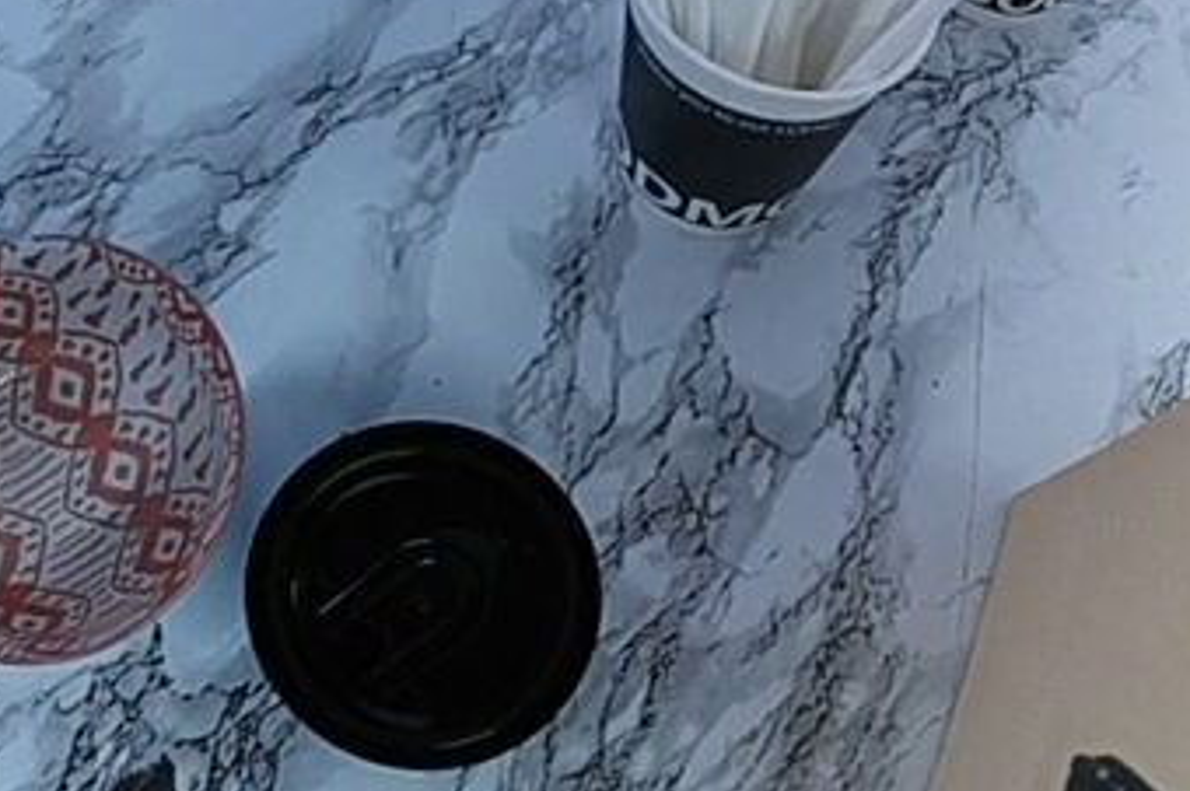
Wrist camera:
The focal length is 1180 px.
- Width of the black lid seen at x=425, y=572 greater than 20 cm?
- No.
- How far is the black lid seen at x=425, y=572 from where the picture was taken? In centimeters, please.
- 30.0 cm.
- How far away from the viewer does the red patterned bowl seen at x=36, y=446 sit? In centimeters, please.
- 31.9 cm.
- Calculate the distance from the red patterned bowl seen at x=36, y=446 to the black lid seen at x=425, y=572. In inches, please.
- 5.0 in.
